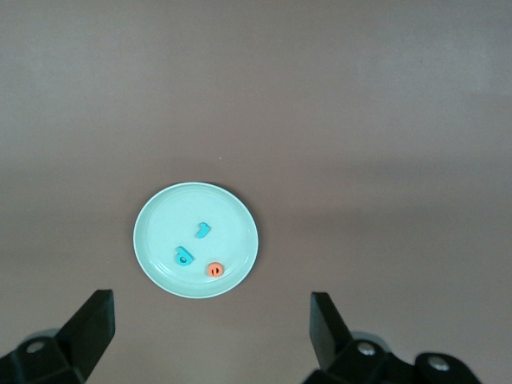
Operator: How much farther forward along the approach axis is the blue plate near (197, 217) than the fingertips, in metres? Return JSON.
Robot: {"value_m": 0.378}
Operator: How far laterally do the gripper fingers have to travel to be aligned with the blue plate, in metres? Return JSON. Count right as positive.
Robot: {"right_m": -0.050}
